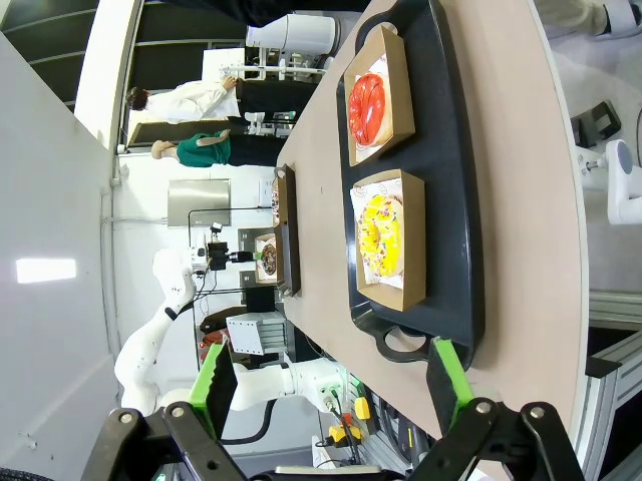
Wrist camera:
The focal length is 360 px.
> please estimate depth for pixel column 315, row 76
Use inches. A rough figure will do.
128 inches
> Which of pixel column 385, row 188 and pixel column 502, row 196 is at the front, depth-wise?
pixel column 502, row 196
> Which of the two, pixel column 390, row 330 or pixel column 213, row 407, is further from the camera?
pixel column 390, row 330
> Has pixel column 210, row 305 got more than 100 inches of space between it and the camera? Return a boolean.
true
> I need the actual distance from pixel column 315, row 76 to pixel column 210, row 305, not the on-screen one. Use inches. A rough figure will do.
122 inches
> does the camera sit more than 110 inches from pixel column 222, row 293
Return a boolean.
true
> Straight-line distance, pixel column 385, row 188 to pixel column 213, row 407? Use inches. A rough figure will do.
13 inches
